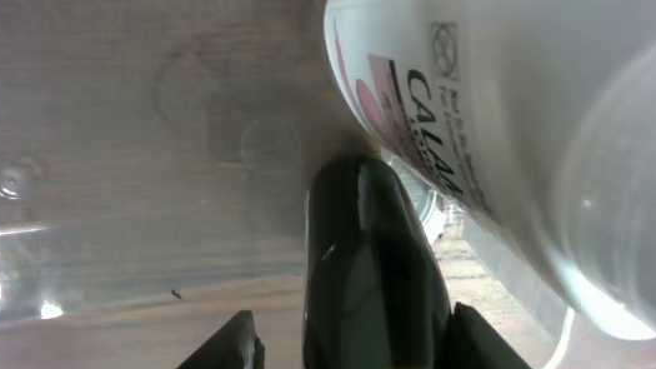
### What's nearer the camera in this picture, the point at x=100, y=145 or the point at x=381, y=204?
The point at x=381, y=204.

### So how far away from us is the point at x=211, y=89 in this picture?
13.2 centimeters.

### Distance of the point at x=475, y=274 from the lens?
17.6 centimeters.

### I'd like the distance from the camera to the point at x=245, y=357.
8.0 centimeters.

